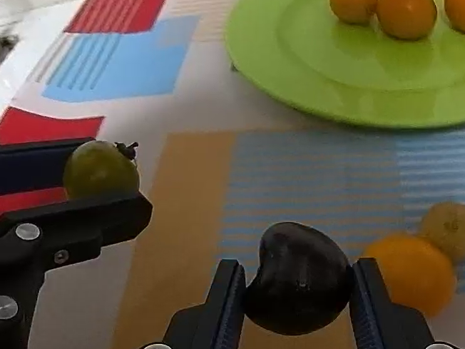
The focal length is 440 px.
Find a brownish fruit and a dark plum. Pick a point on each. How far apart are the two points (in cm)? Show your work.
Brownish fruit: pixel (453, 229), depth ≈ 16.2 cm
Dark plum: pixel (298, 289), depth ≈ 10.3 cm
Offset across the image ≈ 6.1 cm
Depth offset = 16.2 − 10.3 = 5.9 cm
Distance = √(offset across the image² + depth offset²) = √(6.1² + 5.9²) = 8.5 cm
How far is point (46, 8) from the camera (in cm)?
41.6
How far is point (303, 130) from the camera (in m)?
0.242
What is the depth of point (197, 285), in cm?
18.3
